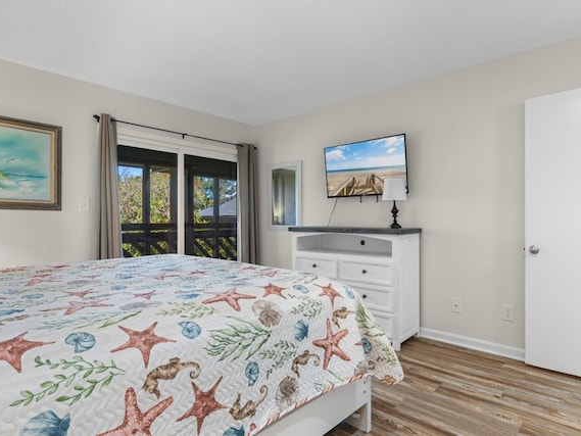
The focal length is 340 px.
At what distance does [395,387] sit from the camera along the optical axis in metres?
2.11

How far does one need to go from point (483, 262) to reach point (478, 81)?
1503 mm

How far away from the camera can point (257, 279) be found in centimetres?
157

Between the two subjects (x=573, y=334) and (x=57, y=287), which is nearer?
(x=57, y=287)

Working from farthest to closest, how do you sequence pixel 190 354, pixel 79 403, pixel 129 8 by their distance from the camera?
pixel 129 8, pixel 190 354, pixel 79 403

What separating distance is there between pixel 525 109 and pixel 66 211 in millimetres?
3864

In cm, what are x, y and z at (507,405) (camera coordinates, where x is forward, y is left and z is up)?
(186, -122, -106)

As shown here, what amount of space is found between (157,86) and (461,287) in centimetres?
333

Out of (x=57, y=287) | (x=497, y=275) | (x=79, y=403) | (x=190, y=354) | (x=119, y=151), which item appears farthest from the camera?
(x=119, y=151)

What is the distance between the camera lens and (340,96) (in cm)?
354

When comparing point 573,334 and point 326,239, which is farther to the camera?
point 326,239

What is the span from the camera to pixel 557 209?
227 centimetres

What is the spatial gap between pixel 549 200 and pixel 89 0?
3196 millimetres

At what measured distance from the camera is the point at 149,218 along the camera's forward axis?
144 inches

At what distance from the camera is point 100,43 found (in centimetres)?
251

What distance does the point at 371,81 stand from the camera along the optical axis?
3.13 metres

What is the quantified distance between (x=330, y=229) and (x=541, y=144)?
1735 millimetres

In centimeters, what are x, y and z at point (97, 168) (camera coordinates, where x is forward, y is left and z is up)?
(328, 182, 46)

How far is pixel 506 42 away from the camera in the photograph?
7.85 ft

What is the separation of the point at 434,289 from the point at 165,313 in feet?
8.41

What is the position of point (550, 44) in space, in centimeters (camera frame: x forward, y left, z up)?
(240, -190, 127)

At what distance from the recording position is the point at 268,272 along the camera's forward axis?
1765 mm

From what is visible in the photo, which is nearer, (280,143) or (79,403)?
(79,403)
